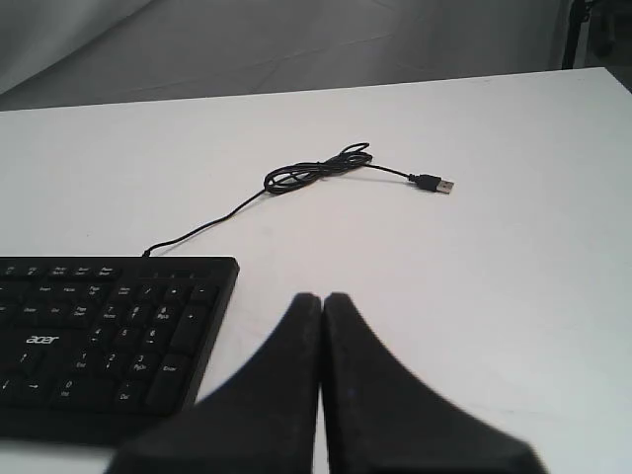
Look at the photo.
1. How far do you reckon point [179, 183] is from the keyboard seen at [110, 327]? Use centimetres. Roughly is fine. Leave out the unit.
21
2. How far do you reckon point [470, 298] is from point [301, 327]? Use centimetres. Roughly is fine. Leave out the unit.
27
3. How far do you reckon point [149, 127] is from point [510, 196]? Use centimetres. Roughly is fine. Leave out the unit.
44
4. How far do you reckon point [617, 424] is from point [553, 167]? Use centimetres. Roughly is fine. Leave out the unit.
26
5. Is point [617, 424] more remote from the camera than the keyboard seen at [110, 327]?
No
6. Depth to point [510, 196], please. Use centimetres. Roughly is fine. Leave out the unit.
43
